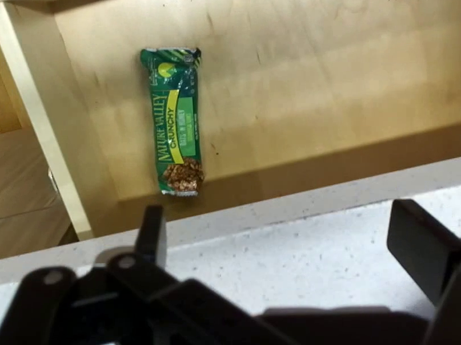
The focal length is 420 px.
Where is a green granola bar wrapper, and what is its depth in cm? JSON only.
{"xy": [179, 124], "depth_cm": 36.1}
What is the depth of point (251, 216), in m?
0.264
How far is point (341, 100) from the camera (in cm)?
37.5
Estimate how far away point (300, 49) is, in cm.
36.0
